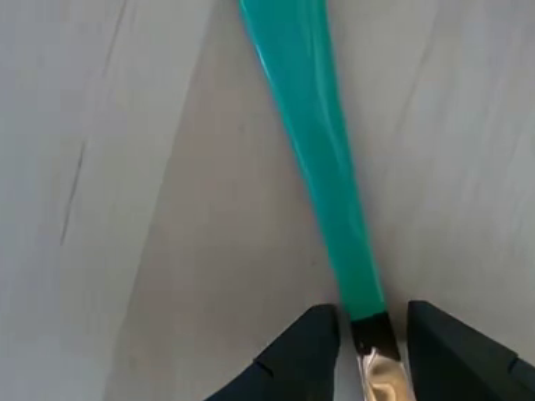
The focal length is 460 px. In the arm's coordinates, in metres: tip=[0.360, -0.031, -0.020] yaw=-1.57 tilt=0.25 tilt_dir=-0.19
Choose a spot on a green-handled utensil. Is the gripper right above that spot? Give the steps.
Green-handled utensil: at (287, 23)
Going straight down, the gripper lands at: (372, 329)
Gap right in the picture ≈ -0.019 m
Gap up in the picture ≈ 0.062 m
Picture right, in the arm's axes = (cos(yaw), sin(yaw)) = (cos(-1.57), sin(-1.57)) = (0.001, -1.000)
Picture up, in the arm's axes = (-sin(yaw), cos(yaw)) = (1.000, 0.001)
Move = gap right · picture right + gap up · picture up = -0.019 · (0.001, -1.000) + 0.062 · (1.000, 0.001) = (0.062, 0.019) m
Target = tip + move = (0.360, -0.031) + (0.062, 0.019) = (0.422, -0.012) m
Length of the move = √(0.062² + 0.019²) = 0.065 m
Lined up (within 0.02 m)? 0.065 ≥ 0.02, so no
